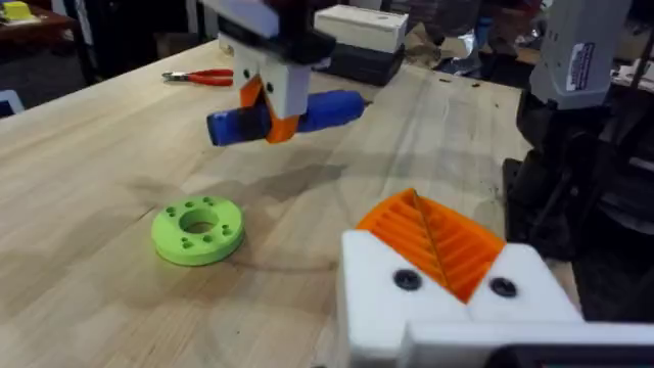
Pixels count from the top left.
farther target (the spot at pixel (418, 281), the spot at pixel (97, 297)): the spot at pixel (97, 297)
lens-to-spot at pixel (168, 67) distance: 75.8 cm
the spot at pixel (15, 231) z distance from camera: 36.7 cm
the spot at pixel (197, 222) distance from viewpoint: 39.5 cm
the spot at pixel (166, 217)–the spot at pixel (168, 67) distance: 49.6 cm
